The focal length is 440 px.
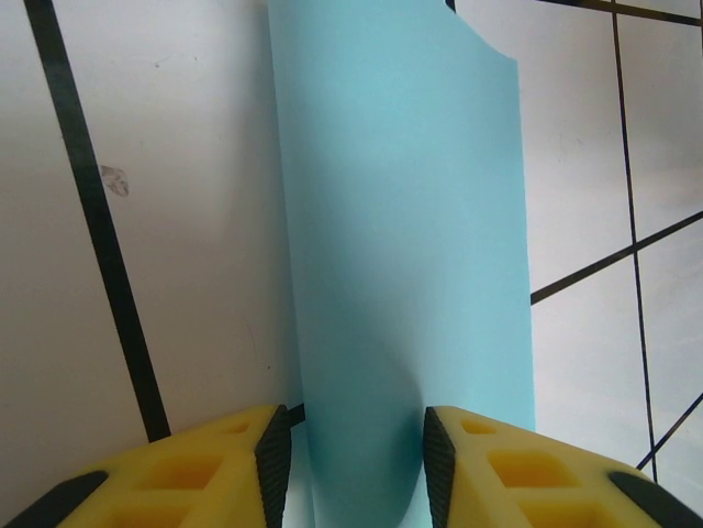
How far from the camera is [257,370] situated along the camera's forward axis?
9.2 centimetres

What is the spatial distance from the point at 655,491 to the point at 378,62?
0.303 ft

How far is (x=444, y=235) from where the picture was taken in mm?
116

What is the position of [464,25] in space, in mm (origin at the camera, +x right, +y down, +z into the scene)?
(33, -69, 124)

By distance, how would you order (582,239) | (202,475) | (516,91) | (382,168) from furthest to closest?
(582,239), (516,91), (382,168), (202,475)

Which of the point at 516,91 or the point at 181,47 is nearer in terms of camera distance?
the point at 181,47

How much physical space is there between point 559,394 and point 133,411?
14.4cm

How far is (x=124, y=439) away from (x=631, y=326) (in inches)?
7.90

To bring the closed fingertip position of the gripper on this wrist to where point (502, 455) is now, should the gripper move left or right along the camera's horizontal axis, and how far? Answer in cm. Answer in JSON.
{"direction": "right", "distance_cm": 2.3}

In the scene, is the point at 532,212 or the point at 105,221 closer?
the point at 105,221

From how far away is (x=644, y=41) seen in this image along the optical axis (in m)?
0.191

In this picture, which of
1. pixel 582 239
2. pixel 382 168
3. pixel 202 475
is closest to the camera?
pixel 202 475

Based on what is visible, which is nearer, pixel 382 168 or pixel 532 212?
pixel 382 168

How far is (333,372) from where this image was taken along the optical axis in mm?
91

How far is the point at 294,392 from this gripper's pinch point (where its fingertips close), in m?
0.015

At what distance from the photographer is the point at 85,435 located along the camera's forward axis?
75 mm

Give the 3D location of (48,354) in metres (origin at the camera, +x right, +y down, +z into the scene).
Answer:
(-0.050, 0.015, 0.071)

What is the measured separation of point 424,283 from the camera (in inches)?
4.29

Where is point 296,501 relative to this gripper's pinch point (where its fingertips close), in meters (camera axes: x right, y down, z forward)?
(-0.014, 0.019, 0.005)

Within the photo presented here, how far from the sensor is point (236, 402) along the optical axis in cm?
9.0

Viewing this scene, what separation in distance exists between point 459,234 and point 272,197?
0.054m

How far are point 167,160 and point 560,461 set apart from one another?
85 mm

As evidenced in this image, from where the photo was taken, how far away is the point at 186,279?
0.084 metres

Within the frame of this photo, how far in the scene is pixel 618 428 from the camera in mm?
186

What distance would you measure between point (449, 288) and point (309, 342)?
0.145 ft

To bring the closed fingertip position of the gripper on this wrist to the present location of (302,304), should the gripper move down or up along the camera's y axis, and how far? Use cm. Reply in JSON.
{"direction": "up", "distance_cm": 2.6}

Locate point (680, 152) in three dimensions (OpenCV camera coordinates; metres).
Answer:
(0.167, -0.058, 0.217)
